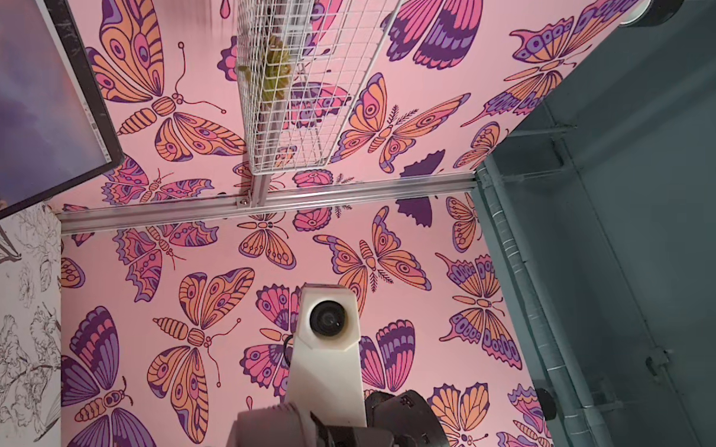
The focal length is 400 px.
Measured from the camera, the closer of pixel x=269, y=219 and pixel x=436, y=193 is pixel x=269, y=219.
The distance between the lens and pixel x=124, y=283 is 70.8 centimeters.
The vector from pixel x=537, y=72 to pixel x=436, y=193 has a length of 32.0 centimeters.
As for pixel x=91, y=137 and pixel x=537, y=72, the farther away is pixel x=537, y=72.
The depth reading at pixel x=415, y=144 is 85.4 centimeters.
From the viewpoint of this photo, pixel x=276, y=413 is 8.6 centimeters away.
